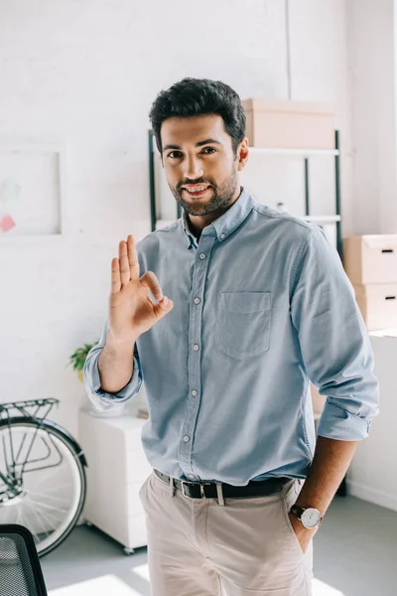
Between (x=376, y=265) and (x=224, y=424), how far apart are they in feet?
7.94

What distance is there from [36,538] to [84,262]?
1240mm

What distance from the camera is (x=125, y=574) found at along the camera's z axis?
116 inches

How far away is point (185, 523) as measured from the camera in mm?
1419

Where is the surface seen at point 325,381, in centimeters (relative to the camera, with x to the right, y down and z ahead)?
(23, 15, 137)

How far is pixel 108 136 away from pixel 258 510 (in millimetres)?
2461

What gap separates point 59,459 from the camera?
3445 millimetres

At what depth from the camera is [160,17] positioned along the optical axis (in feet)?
11.7

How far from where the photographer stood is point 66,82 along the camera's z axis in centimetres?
337

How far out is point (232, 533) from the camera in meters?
1.36

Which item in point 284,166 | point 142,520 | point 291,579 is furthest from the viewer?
point 284,166

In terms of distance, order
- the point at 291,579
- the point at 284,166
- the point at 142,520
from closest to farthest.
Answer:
the point at 291,579 → the point at 142,520 → the point at 284,166

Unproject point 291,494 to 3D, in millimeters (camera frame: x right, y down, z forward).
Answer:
(172, 363, 1396)

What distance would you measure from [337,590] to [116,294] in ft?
6.11

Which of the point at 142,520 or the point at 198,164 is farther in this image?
the point at 142,520

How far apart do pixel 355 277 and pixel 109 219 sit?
1224mm

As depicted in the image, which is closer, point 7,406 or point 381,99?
point 7,406

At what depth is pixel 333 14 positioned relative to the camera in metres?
4.08

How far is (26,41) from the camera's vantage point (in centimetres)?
328

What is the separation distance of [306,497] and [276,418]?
5.9 inches

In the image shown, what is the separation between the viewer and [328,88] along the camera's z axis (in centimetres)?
409

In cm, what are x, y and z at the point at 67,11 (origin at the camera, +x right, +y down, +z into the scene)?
(-58, -128, 337)

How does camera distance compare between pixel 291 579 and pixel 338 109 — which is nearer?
pixel 291 579
